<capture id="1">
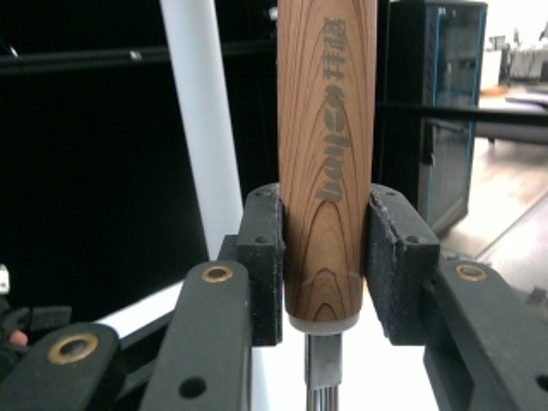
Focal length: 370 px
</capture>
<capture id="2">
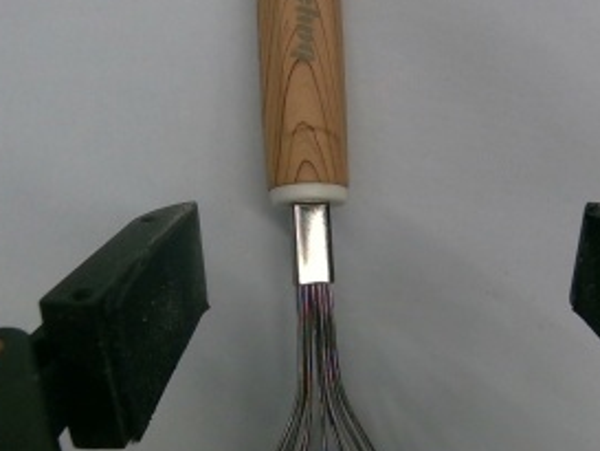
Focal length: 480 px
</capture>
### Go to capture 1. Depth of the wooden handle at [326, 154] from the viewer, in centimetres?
about 8.8 centimeters

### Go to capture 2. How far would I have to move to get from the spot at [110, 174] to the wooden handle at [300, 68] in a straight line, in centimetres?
about 6.0 centimeters

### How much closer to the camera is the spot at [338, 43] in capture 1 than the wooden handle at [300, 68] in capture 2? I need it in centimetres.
3.5 centimeters

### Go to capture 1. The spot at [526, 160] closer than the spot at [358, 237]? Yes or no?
no

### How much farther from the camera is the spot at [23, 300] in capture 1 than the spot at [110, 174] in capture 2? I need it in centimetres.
90.7 centimeters

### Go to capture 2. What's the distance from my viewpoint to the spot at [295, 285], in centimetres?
about 12.4 centimeters

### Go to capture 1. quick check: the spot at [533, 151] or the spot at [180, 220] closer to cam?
the spot at [180, 220]

